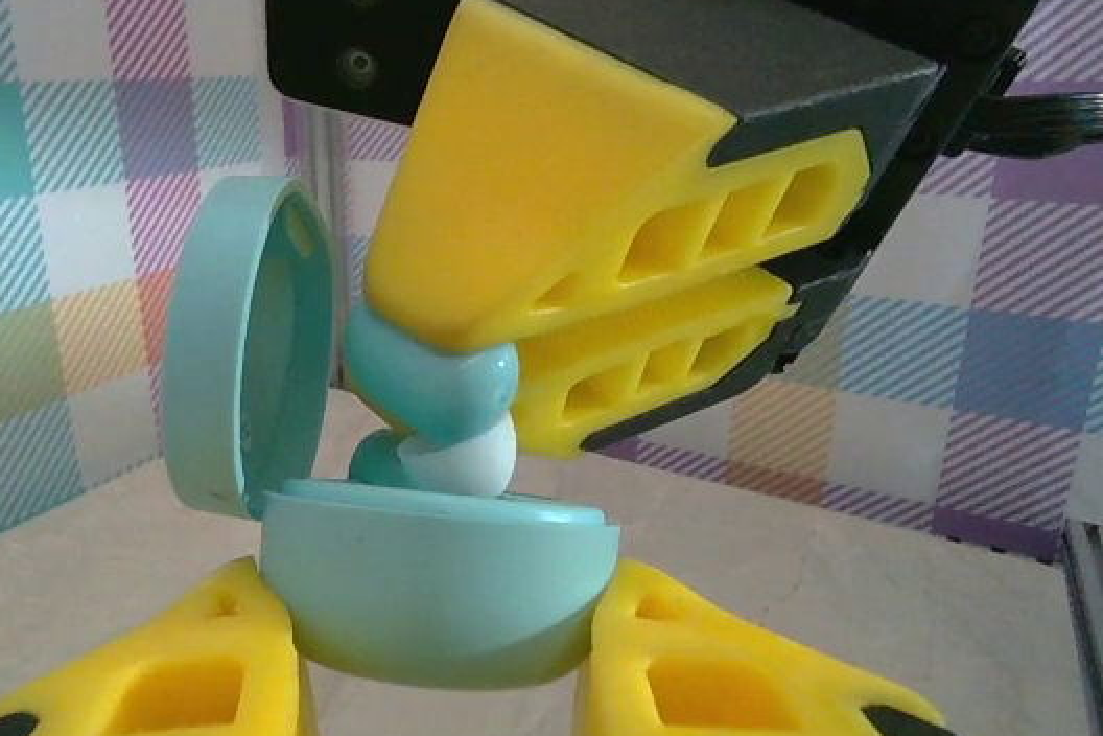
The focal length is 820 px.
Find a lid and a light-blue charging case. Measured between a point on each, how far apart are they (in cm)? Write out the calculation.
Lid: pixel (272, 283), depth ≈ 11.2 cm
Light-blue charging case: pixel (431, 590), depth ≈ 7.3 cm
Offset in the image plane ≈ 3.6 cm
Depth offset = 11.2 - 7.3 = 3.9 cm
Total distance = √(offset in the image plane² + depth offset²) = √(3.6² + 3.9²) = 5.3 cm
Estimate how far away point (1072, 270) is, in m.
0.61
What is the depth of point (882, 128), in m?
0.10
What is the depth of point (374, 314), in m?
0.09
